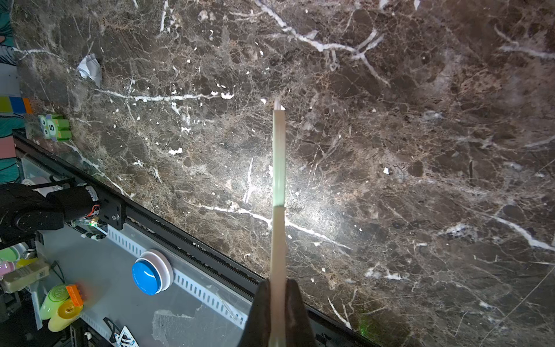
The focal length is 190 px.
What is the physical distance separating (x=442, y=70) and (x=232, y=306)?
449 mm

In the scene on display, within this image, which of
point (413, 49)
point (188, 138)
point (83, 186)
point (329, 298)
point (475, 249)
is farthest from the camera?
point (83, 186)

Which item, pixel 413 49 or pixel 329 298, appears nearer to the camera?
pixel 413 49

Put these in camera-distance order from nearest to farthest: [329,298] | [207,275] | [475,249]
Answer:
[475,249]
[329,298]
[207,275]

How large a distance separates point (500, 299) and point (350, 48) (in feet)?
1.040

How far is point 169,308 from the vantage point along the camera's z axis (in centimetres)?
44.4

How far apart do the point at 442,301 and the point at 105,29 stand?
2.082 feet

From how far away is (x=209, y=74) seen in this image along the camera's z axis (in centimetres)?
28.4

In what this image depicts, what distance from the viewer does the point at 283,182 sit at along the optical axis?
109mm

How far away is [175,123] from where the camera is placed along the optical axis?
32.6 cm

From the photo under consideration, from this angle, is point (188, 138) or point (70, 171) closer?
point (188, 138)

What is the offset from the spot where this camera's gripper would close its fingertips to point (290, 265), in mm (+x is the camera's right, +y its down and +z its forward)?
(26, 76, 216)

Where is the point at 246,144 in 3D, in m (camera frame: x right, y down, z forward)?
(-0.043, -0.050, 0.289)

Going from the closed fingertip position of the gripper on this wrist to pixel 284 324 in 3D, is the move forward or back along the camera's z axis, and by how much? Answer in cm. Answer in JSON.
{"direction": "back", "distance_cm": 2.0}

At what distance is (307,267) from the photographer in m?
0.301

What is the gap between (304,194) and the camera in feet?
0.906

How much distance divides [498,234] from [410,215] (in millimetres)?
83

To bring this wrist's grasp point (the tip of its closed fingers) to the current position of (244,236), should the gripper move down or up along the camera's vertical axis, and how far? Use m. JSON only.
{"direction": "down", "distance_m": 0.038}

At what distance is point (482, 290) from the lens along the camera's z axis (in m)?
0.226

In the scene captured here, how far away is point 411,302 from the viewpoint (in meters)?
0.258

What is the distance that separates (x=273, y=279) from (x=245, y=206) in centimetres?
23.2

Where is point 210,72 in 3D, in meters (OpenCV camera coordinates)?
(-0.094, -0.146, 0.283)

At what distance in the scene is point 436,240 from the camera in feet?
0.759

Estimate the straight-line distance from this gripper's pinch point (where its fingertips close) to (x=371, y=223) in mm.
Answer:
203

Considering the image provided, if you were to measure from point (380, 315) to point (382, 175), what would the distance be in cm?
18.9

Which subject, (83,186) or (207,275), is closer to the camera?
(207,275)

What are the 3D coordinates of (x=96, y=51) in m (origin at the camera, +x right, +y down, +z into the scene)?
(-0.321, -0.216, 0.350)
